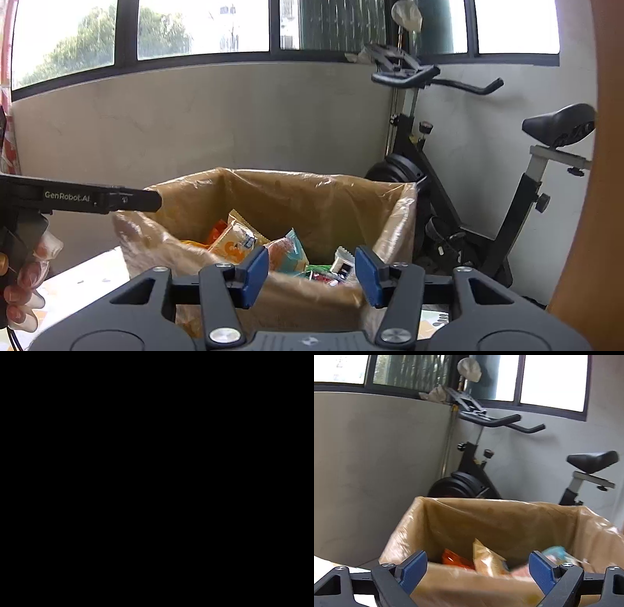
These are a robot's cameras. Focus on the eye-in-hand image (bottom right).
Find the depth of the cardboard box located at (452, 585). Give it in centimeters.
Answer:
15.7
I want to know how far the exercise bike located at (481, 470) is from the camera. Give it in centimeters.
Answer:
116.3
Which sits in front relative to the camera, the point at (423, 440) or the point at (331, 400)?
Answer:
point at (331, 400)
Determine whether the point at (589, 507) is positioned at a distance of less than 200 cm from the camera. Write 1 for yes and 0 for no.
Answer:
1
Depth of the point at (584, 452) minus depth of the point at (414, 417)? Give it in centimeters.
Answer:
-21.0
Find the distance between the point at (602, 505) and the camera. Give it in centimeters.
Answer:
101.8
